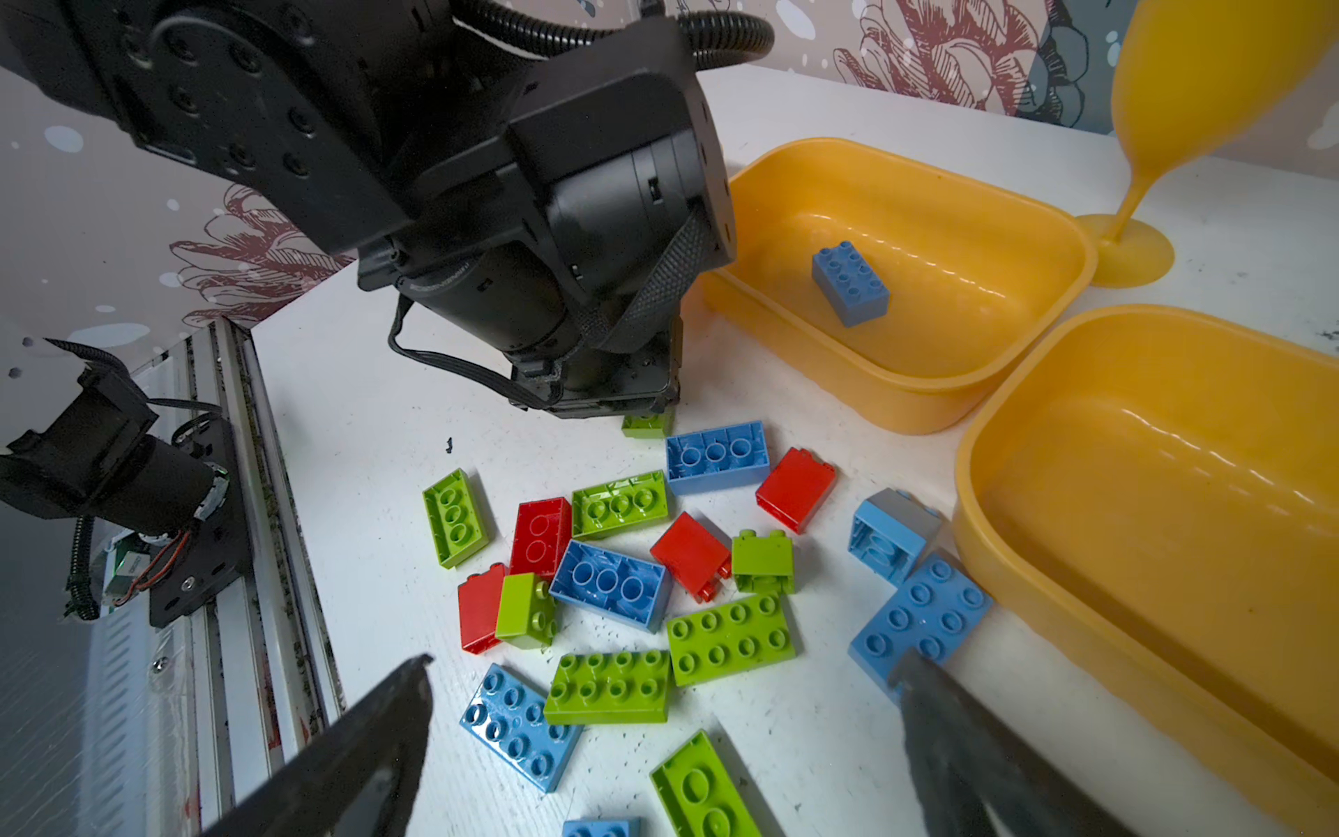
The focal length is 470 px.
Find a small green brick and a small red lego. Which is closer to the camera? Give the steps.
Small green brick: at (607, 687), depth ≈ 24.2 cm
Small red lego: at (481, 591), depth ≈ 29.1 cm
Compare the depths: 24.2 < 29.1
Closer: small green brick
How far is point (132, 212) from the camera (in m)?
0.52
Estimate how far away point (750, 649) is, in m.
0.24
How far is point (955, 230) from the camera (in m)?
0.34
